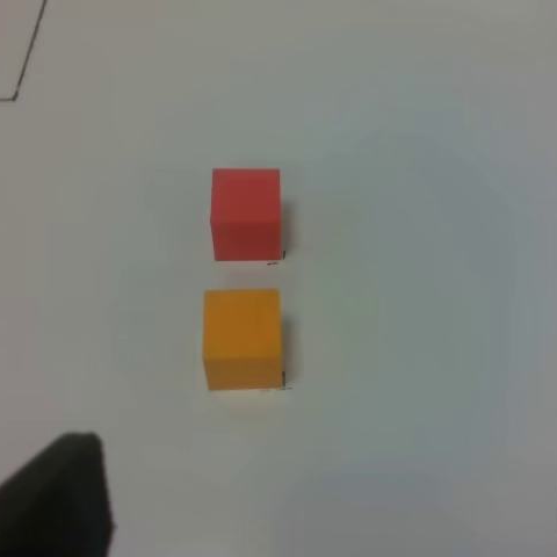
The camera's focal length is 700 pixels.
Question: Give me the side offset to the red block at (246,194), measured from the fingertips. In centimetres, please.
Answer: Left by 2.9 cm.

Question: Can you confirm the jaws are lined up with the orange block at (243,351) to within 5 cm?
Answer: No.

